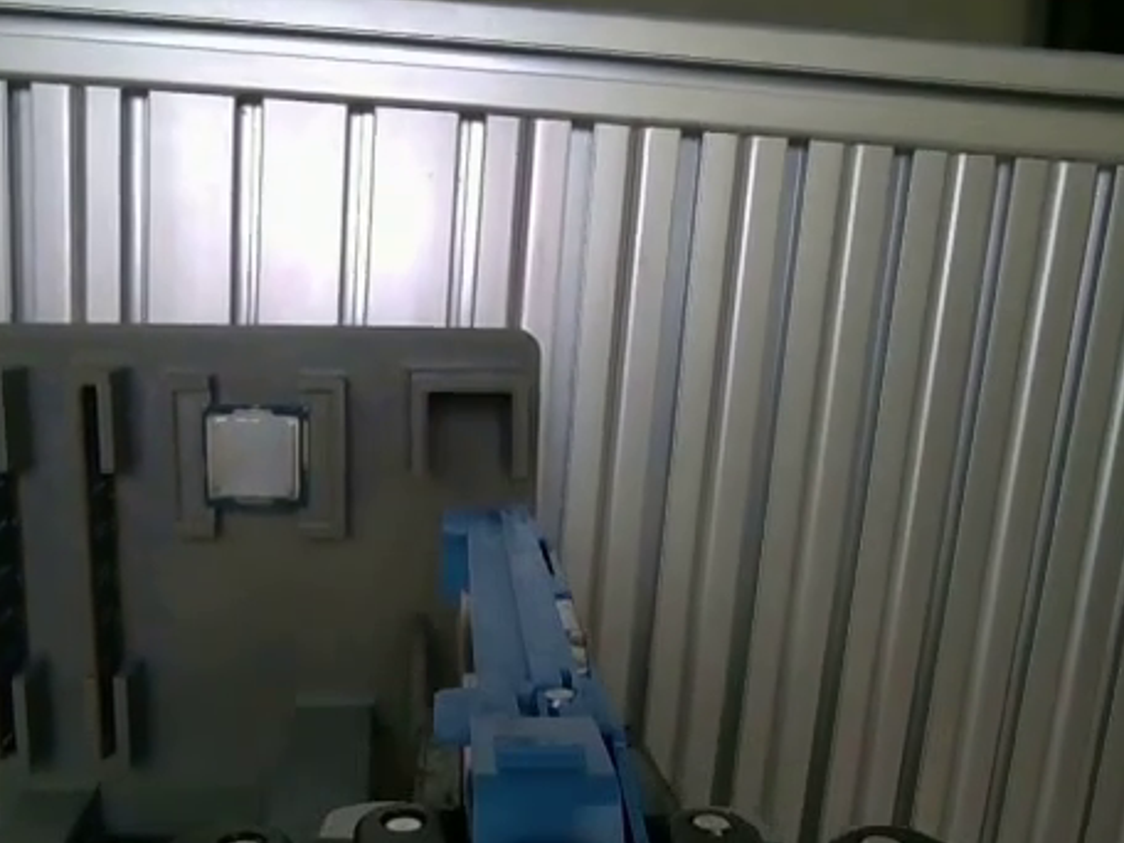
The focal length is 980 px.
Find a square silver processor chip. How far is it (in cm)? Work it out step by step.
Pixel: (252, 444)
Endpoints: (208, 457), (301, 457)
Span in the image = 301 - 208 = 93 px
True span ≈ 3.3 cm
Depth = focal length · true span / span in the image = 980 · 3.3 / 93 = 34.8 cm
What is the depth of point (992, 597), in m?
0.39
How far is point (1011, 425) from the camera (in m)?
0.38
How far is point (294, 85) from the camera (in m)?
0.34
